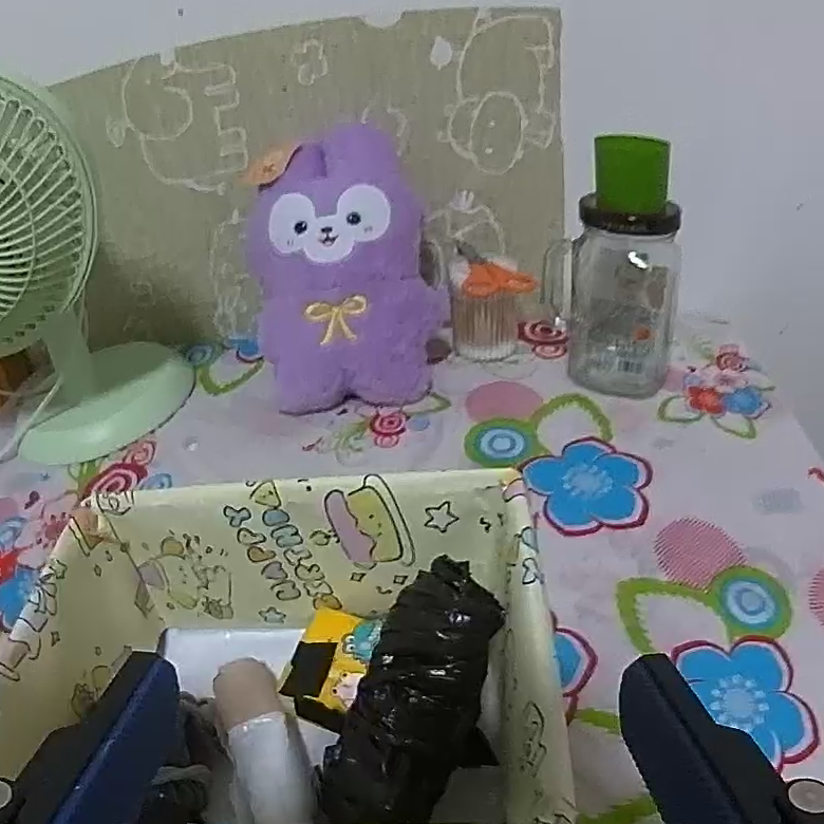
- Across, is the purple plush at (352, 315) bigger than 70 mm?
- Yes
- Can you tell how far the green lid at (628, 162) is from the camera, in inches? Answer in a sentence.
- The green lid at (628, 162) appears at a camera distance of 14.2 in.
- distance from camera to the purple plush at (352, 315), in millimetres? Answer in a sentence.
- The purple plush at (352, 315) is at a depth of 442 mm.
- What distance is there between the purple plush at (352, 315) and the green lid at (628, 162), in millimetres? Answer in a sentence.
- The green lid at (628, 162) lies at a distance from the purple plush at (352, 315) of about 215 mm.
